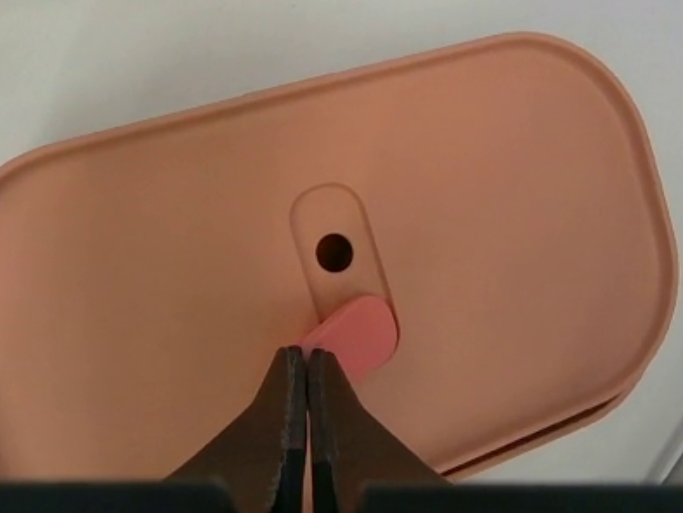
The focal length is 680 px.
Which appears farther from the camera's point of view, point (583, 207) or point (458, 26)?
point (458, 26)

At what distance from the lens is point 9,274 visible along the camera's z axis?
0.148 metres

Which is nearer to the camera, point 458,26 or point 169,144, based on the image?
point 169,144

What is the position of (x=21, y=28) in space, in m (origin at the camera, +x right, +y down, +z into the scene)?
(-0.094, -0.067, 0.197)

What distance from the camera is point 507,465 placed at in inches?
9.08

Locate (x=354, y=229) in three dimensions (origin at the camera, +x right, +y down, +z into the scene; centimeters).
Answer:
(0.3, -0.6, 16.6)

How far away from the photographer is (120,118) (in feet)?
0.667

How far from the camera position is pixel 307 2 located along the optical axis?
0.223 meters

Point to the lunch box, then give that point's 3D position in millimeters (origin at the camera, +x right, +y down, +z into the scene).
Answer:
(101,271), at (-55, 3, 152)

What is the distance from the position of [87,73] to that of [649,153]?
0.162 m

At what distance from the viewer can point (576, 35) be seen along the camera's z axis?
252 millimetres

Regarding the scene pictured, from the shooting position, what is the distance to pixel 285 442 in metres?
0.092

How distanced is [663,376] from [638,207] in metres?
0.097

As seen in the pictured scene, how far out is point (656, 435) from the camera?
24.9 cm

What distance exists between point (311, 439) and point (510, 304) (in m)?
0.091

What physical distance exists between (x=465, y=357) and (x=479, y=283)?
0.019 m

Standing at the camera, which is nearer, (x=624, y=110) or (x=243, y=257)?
(x=243, y=257)

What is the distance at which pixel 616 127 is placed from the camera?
18.6cm
